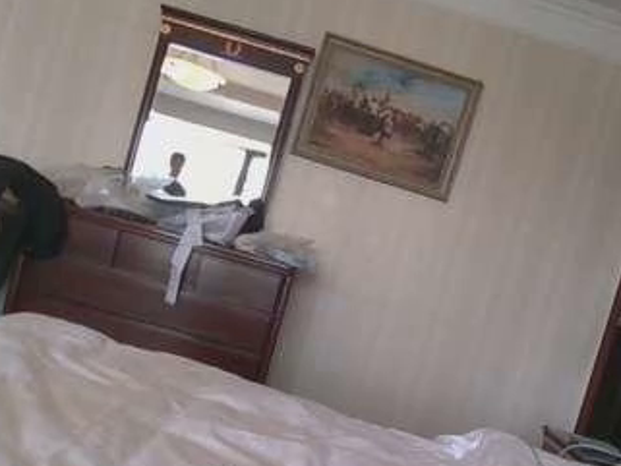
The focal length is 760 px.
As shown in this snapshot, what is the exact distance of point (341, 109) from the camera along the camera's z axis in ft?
12.558

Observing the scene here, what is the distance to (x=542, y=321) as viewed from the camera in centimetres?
378.2

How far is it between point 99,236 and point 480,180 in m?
1.843

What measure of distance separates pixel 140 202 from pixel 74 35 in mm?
1001

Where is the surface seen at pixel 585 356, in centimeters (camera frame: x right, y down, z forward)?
(141.5, 63.4, 376.7)

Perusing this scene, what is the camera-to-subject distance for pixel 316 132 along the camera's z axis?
12.555 feet

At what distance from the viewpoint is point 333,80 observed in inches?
150.91

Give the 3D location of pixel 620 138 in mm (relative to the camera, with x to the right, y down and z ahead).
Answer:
(1571, -483, 3801)

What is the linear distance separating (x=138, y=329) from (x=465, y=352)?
1.612 meters

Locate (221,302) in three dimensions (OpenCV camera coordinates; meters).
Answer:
(-0.384, 0.307, 3.330)

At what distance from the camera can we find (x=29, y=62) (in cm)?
388.8

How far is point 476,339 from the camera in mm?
3790

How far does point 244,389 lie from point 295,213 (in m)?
2.186

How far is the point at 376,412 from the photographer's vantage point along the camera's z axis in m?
3.787

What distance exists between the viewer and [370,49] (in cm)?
383.8

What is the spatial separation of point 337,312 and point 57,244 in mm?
1353

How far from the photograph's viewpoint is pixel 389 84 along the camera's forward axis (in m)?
3.827

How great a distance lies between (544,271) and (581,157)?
1.989 feet
